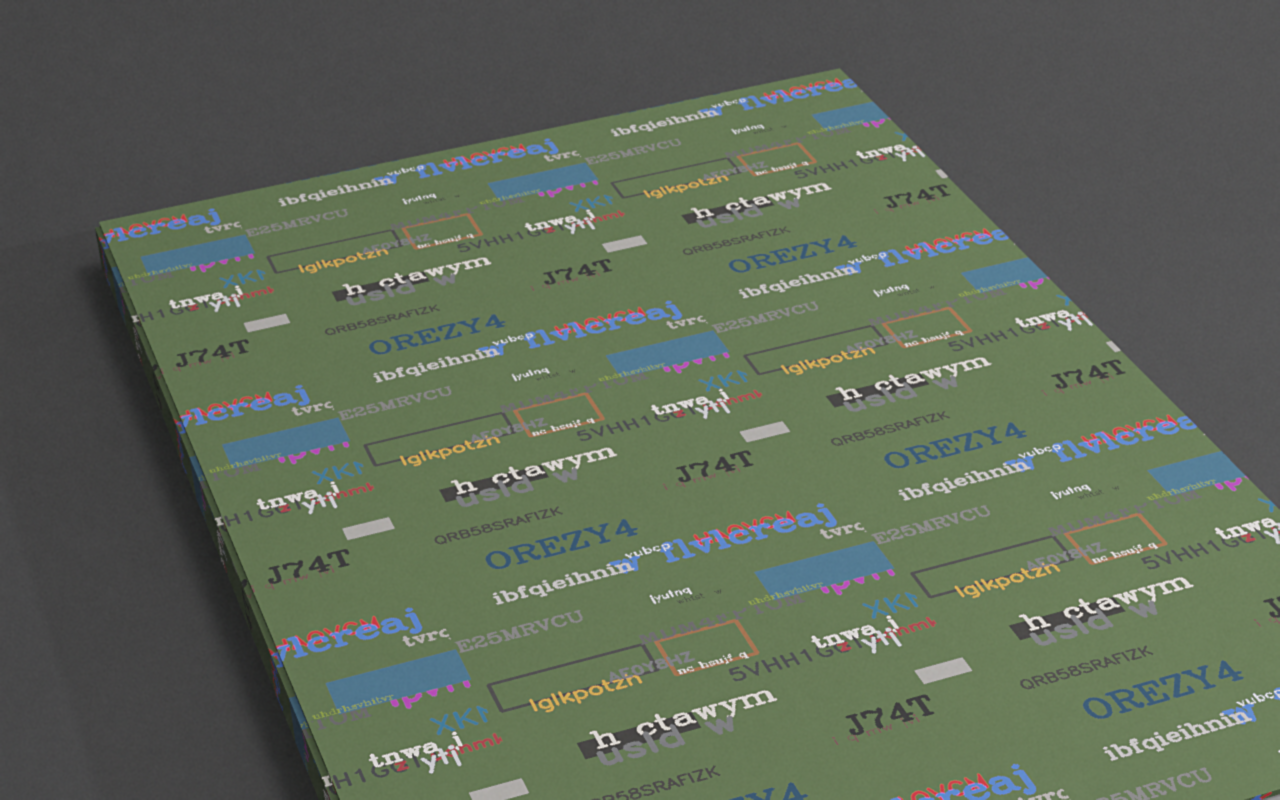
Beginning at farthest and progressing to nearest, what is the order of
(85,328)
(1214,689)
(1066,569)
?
(85,328) → (1066,569) → (1214,689)

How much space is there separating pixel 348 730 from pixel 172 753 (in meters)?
0.031

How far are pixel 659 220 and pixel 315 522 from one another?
11.0cm

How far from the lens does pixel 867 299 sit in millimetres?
488

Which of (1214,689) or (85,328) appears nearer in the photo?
(1214,689)

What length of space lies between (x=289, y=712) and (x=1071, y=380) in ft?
0.482

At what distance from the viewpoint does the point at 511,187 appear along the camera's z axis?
1.733ft

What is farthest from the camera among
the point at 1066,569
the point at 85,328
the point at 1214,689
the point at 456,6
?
the point at 456,6

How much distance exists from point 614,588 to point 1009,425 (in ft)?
0.254

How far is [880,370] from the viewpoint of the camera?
0.468 metres

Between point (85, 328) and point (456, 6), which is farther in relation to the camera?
point (456, 6)

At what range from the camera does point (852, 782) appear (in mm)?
380

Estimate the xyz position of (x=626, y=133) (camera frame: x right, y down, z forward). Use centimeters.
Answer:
(-0.3, -5.4, 54.5)

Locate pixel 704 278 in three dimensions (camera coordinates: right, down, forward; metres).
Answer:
(0.012, -0.022, 0.496)

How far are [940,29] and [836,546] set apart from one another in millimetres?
207

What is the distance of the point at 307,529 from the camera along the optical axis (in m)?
0.436

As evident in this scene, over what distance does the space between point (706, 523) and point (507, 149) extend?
135 mm

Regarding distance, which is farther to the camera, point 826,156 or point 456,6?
point 456,6

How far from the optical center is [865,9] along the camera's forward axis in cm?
61.1

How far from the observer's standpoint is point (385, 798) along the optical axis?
381mm

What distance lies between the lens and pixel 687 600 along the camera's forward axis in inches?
16.38

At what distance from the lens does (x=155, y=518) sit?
1.499 ft

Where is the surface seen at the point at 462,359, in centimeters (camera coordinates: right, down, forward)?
(-3.1, -0.7, 47.7)
